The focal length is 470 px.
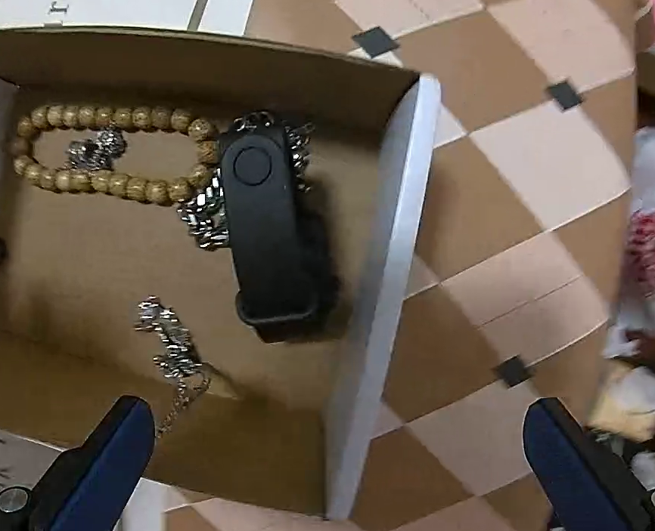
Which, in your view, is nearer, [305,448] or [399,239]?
[399,239]

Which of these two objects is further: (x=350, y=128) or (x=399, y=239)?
(x=350, y=128)

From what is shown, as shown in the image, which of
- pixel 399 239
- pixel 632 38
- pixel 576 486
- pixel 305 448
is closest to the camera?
pixel 576 486

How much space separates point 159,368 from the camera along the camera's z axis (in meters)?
0.181

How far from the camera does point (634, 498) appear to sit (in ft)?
0.206

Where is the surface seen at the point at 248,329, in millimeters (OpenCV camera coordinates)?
(-31, 25, 180)

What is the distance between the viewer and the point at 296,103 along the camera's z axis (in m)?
0.153

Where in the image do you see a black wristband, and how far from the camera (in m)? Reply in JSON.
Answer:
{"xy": [270, 232], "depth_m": 0.126}

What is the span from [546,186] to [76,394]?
0.202 meters

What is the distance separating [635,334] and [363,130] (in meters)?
0.666

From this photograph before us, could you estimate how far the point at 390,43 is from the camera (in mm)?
174

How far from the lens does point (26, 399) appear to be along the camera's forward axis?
0.132 meters

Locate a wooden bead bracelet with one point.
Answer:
(100, 152)

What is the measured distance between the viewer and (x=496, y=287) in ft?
0.590

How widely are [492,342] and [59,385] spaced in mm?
172

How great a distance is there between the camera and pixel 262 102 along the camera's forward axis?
0.519 feet

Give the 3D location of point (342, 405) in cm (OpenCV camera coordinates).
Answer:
(0.4, 4.3, 13.8)

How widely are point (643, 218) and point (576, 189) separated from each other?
0.415 metres

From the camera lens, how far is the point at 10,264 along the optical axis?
179 mm

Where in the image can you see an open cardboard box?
[386,225]

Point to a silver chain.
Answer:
(209, 209)

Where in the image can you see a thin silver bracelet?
(175, 345)
